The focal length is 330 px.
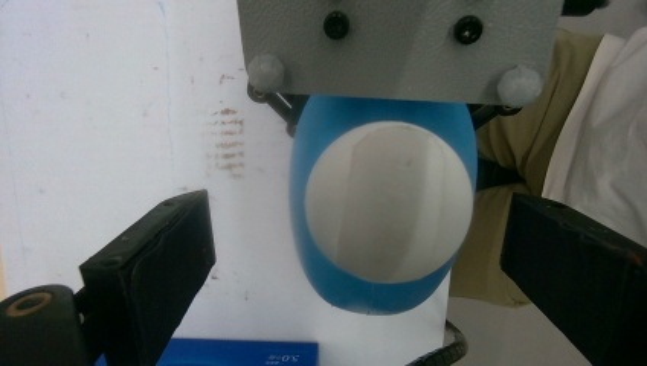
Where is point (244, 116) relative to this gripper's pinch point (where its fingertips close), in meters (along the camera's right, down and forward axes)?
(-0.089, -0.075, 0.222)

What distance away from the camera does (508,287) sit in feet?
1.478

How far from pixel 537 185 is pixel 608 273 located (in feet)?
1.469

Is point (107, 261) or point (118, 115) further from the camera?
point (118, 115)

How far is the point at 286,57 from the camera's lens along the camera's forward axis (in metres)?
0.068

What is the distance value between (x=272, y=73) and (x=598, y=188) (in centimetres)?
43.9

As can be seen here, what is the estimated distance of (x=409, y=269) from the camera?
0.077 metres

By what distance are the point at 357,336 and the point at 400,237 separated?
334 millimetres

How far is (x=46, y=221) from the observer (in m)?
0.364

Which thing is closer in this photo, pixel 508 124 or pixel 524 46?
pixel 524 46

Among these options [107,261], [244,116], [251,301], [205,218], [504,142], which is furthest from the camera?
[504,142]

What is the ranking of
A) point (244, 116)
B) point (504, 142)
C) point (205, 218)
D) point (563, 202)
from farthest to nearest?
point (504, 142) > point (563, 202) > point (244, 116) > point (205, 218)

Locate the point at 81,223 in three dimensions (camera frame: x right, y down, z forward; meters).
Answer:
(-0.267, 0.044, 0.363)

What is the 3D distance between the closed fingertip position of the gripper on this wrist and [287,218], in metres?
0.243

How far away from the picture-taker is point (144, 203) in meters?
0.355

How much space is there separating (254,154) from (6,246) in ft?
0.998

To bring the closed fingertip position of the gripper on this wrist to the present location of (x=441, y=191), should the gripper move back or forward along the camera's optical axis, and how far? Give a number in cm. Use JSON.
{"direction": "back", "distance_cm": 4.1}

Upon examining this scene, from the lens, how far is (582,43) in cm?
39.9

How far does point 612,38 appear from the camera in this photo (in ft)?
1.302

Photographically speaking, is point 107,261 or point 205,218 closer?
point 107,261

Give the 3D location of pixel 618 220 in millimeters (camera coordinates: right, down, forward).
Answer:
(319, 40, 356)

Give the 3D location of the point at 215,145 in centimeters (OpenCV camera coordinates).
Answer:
(-11.1, -3.9, 34.2)

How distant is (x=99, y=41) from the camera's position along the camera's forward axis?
1.084 ft

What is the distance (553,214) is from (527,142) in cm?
42.3

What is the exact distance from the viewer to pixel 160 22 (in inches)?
12.80

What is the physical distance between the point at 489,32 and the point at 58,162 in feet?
1.407

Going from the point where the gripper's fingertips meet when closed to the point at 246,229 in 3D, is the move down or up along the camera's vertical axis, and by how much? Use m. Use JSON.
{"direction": "down", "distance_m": 0.042}
